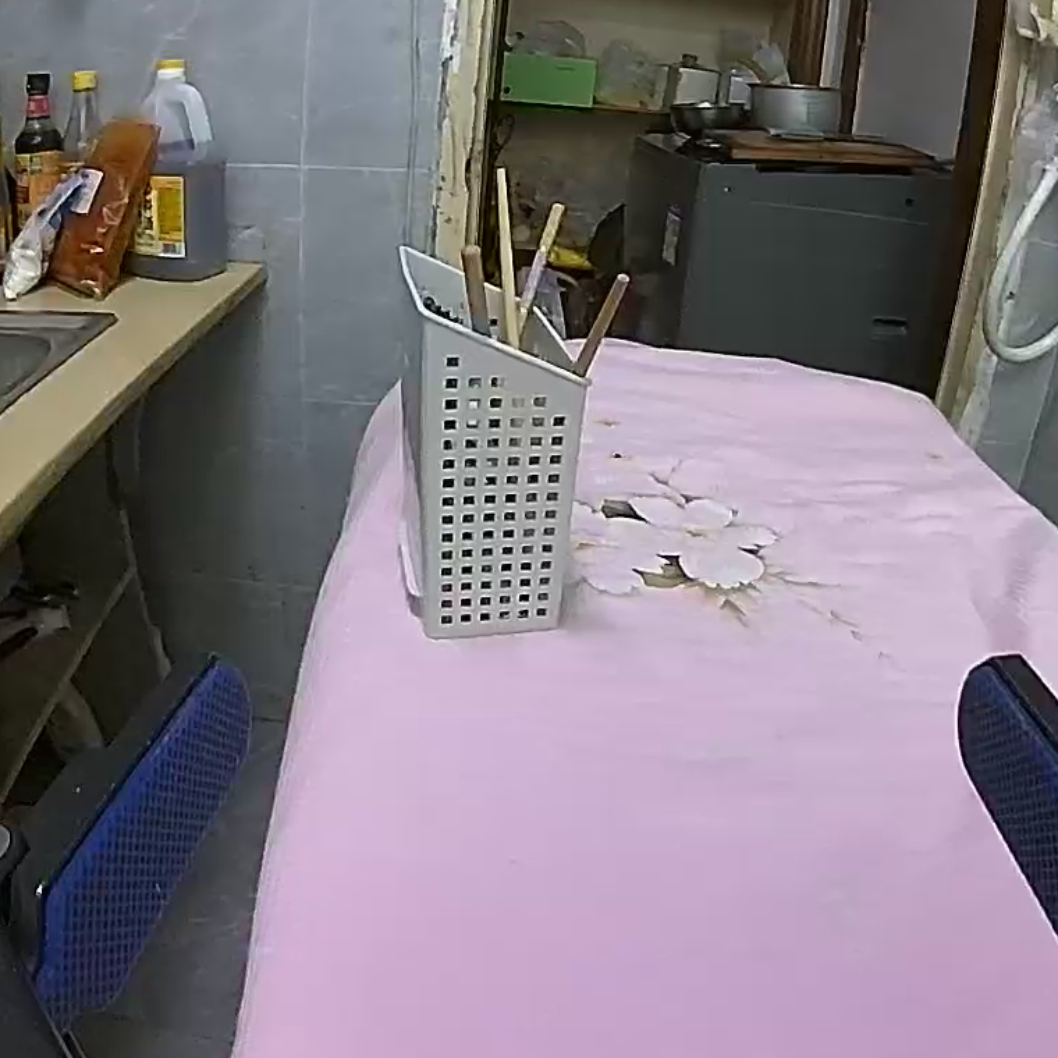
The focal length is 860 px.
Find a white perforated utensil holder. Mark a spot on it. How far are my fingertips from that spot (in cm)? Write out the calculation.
Where the fingertips would meet: pixel (603, 641), depth: about 13.1 cm
White perforated utensil holder: pixel (490, 418), depth: about 36.8 cm
Forward = object depth - fingertip depth = 36.8 - 13.1 = 23.7 cm
Right of the fingertips: about -4.9 cm
Down from the fingertips: about -3.5 cm
Total distance = sqrt(forward^2 + right^2 + down^2) = sqrt(23.7^2 + (-4.9)^2 + (-3.5)^2) = 24.5 cm
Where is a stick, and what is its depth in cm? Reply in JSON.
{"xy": [506, 305], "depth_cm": 45.1}
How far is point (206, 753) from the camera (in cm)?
9.5
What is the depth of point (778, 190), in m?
1.366
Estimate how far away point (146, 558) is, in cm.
111.7
